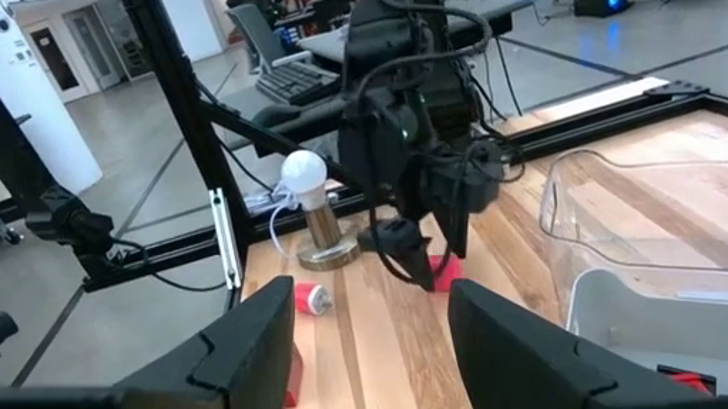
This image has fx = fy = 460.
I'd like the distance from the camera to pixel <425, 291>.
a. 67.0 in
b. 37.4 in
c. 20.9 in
c
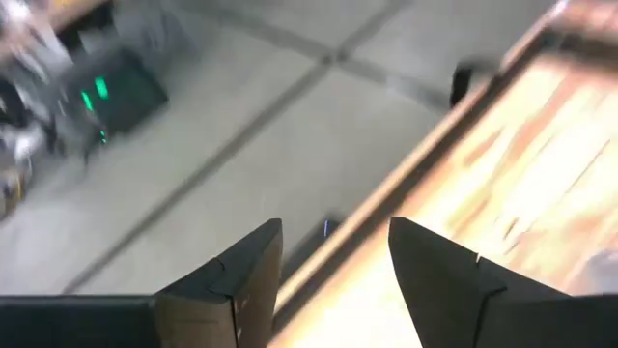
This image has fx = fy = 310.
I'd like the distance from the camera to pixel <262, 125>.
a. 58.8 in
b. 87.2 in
b
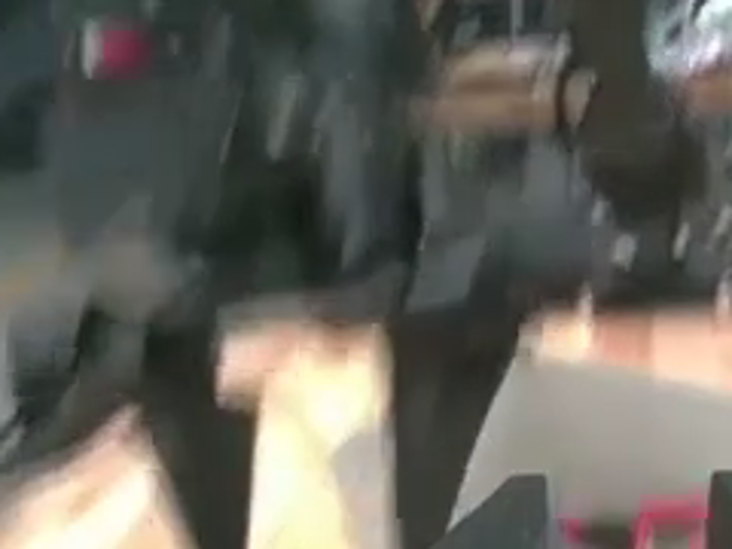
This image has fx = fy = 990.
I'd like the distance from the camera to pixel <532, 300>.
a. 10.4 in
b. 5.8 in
a
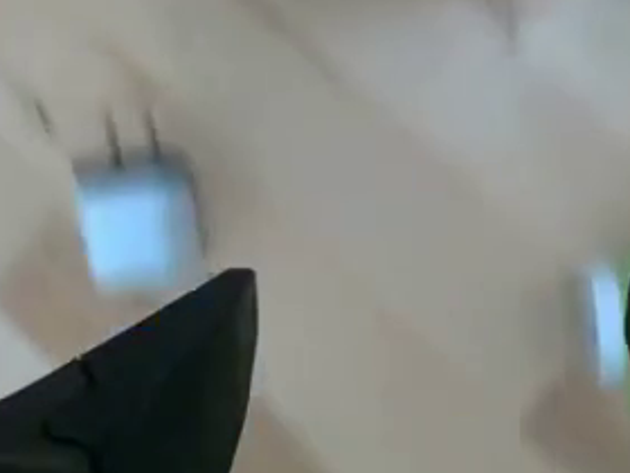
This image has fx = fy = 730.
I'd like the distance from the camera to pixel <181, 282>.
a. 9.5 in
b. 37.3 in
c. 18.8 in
a
